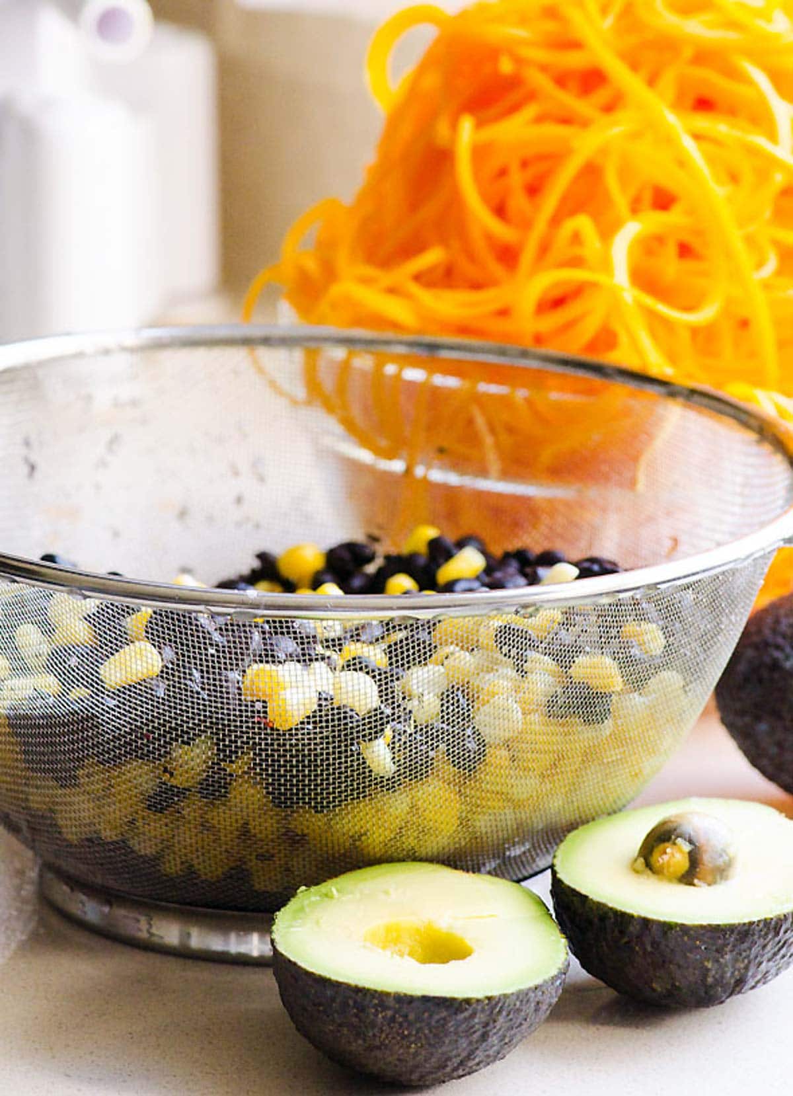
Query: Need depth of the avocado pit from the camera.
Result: 0.630 m.
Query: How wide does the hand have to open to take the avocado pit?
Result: 0.027 m.
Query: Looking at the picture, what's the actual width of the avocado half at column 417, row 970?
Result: 0.076 m.
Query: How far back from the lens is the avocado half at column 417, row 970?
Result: 0.585 m.
